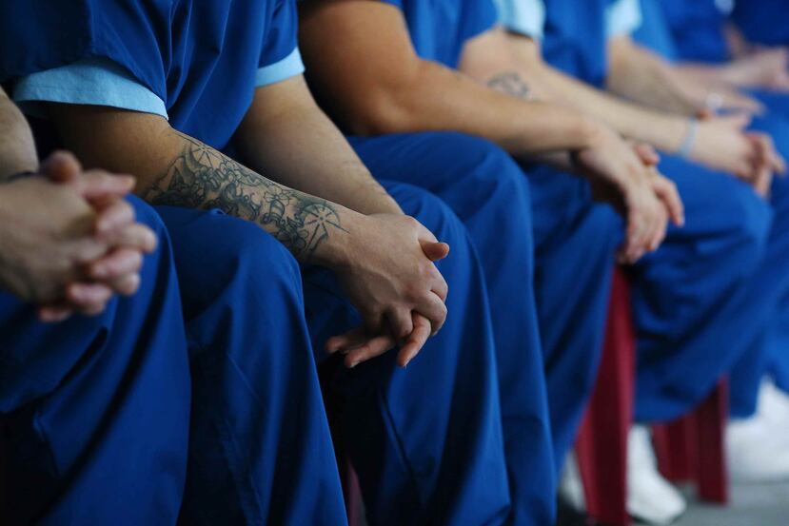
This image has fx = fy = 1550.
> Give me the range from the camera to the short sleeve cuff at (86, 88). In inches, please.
66.3
